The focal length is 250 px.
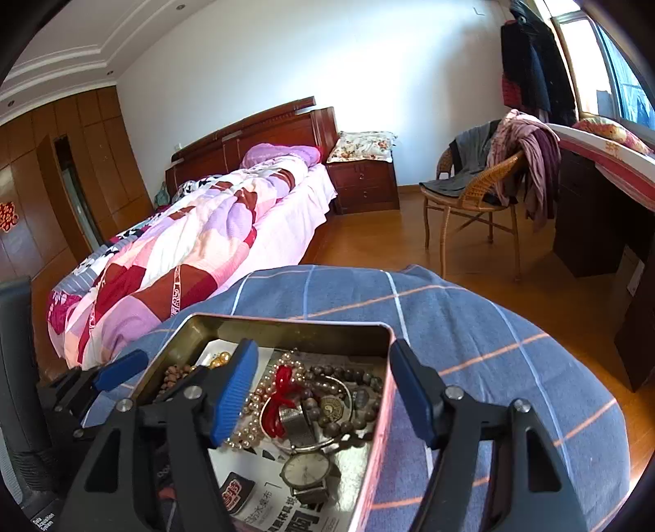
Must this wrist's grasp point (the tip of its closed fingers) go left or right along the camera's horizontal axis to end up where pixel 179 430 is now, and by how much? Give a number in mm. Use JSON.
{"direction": "left", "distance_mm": 41}

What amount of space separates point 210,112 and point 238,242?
88.64 inches

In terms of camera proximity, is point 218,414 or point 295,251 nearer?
point 218,414

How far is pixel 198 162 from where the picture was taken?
2230mm

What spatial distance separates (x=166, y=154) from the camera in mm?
2407

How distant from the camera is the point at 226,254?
713 mm

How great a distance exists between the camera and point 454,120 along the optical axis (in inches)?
64.46

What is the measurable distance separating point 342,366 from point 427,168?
2.284 meters

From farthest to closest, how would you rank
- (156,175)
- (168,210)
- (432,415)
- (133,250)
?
(156,175), (168,210), (133,250), (432,415)

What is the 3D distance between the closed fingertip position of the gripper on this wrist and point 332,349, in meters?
0.071

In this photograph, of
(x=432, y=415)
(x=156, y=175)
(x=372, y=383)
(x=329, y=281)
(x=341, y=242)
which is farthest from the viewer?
(x=156, y=175)

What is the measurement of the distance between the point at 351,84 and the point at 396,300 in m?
2.242

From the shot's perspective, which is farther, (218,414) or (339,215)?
(339,215)

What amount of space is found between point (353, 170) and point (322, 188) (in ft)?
1.047

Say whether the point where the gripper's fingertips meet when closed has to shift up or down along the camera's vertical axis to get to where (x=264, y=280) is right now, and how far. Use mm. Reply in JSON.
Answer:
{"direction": "up", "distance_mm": 35}

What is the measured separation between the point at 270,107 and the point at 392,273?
2380 millimetres

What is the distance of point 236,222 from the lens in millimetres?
821

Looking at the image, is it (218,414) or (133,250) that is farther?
(133,250)

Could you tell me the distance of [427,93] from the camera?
156.2 centimetres

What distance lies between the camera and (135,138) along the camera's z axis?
7.644 ft

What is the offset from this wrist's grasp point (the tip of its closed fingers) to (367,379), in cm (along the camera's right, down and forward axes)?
(3.3, 3.6, 3.9)

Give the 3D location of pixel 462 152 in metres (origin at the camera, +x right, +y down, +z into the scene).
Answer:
(0.725, -0.648, 1.008)

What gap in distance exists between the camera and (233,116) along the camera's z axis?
203.3cm

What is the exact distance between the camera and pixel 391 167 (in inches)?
67.84

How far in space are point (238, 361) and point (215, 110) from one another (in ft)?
9.291

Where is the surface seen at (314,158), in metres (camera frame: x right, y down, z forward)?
(-0.044, -0.914, 1.750)

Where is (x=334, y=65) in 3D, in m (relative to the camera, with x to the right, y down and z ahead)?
(0.128, -1.855, 1.590)
